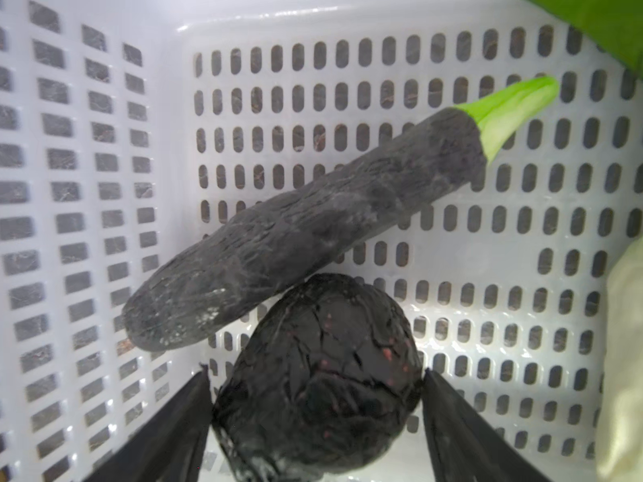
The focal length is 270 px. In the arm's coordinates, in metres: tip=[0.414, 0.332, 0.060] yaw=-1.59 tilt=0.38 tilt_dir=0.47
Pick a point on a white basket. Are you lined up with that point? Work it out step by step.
White basket: at (50, 228)
Going straight down, the gripper lands at: (313, 385)
Gap right in the image ≈ -0.088 m
Gap up in the image ≈ 0.051 m
Image right, in the arm's axes = (cos(yaw), sin(yaw)) = (cos(-1.59), sin(-1.59)) = (-0.019, -1.000)
Image up, in the arm's axes = (-sin(yaw), cos(yaw)) = (1.000, -0.019)
Move = gap right · image right + gap up · image up = -0.088 · (-0.019, -1.000) + 0.051 · (1.000, -0.019) = (0.053, 0.087) m
Target = tip + move = (0.414, 0.332) + (0.053, 0.087) = (0.467, 0.419) m
Length of the move = √(0.053² + 0.087²) = 0.102 m
Lined up (within 0.02 m)? 0.102 ≥ 0.02, so no
